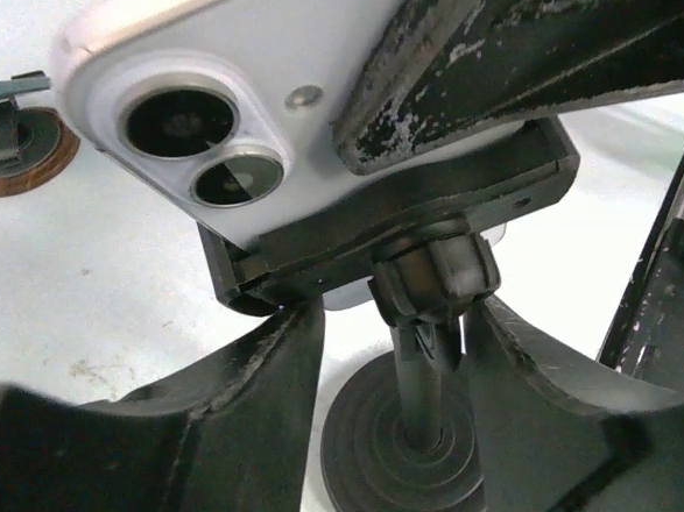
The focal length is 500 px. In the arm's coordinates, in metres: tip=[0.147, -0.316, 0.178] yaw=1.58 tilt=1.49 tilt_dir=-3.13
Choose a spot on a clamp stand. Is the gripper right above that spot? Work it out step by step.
Clamp stand: at (397, 441)
Going straight down, the gripper lands at: (393, 431)
Error right in the picture: about 0.002 m
Error up in the picture: about -0.005 m
Picture right, in the arm's axes = (cos(yaw), sin(yaw)) = (cos(1.58), sin(1.58)) = (-0.009, 1.000)
Picture up, in the arm's axes = (-sin(yaw), cos(yaw)) = (-1.000, -0.009)
Move = error right * picture right + error up * picture up = 0.002 * (-0.009, 1.000) + (-0.005) * (-1.000, -0.009) = (0.005, 0.002) m
Target = tip + move = (0.147, -0.316) + (0.005, 0.002) = (0.152, -0.314) m
Length of the move = sqrt(0.005^2 + 0.002^2) = 0.005 m
Lined up (within 0.02 m)? 0.005 < 0.02, so yes
